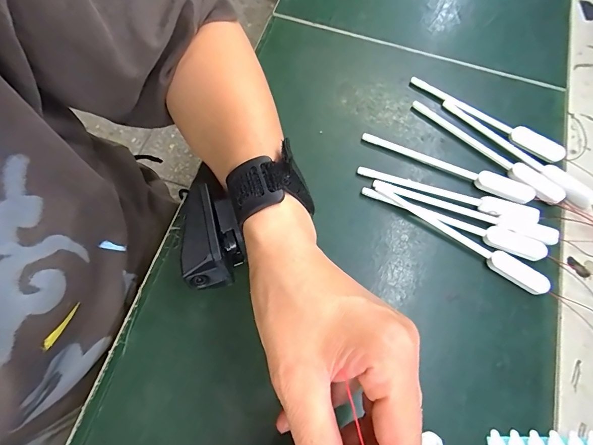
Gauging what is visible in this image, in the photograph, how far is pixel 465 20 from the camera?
366 millimetres

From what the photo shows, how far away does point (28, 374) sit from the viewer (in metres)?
0.239

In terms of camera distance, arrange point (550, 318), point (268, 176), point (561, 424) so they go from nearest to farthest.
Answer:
1. point (268, 176)
2. point (561, 424)
3. point (550, 318)

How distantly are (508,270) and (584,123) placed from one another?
174mm

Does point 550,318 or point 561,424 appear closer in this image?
point 561,424

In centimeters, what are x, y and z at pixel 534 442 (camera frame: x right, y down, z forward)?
(15.6, 14.5, 23.2)

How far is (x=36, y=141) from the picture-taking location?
20.0 cm

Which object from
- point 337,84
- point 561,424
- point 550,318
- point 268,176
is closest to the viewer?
point 268,176

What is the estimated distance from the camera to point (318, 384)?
15.7 cm

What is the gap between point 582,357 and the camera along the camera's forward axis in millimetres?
252

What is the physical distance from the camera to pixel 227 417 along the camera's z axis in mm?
231

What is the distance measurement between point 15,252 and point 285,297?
0.160m

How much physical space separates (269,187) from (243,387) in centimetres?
13.8

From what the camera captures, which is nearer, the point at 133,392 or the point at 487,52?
the point at 133,392

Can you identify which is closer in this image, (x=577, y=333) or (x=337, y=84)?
(x=577, y=333)

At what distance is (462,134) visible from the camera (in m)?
0.316

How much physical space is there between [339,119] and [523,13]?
0.244 metres

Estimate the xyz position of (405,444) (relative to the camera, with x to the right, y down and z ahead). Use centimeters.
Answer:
(4.3, 8.8, 14.1)

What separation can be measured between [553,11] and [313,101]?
281mm

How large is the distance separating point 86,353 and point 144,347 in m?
0.095

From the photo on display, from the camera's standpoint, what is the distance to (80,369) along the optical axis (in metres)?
0.302

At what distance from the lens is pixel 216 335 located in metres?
0.251

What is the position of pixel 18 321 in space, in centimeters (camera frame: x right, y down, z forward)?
(-16.9, 6.0, 21.5)
